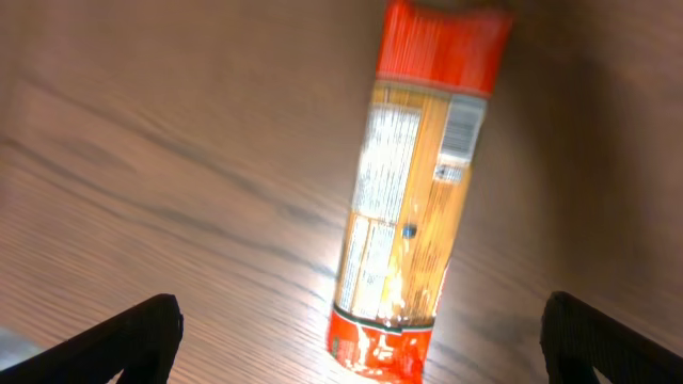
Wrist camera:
Prompt: How much distance separates the camera from the surface at (209, 349) in inches? A rough figure will do.
Response: 13 inches.

Prompt: Measure the surface at (209, 349) to the surface at (130, 29), straight line. Answer in inches. A rough figure will do.
Response: 13 inches.

Prompt: Can you tell how far the surface at (465, 179) is from the camera in inches? A rough figure will do.
Response: 11 inches.

Prompt: How do the surface at (637, 330) and the surface at (130, 29) compare, which is closer to the camera?
Response: The surface at (637, 330).

Prompt: What distance separates the surface at (317, 64) from the camera in inches? A rough figure will do.
Response: 12 inches.

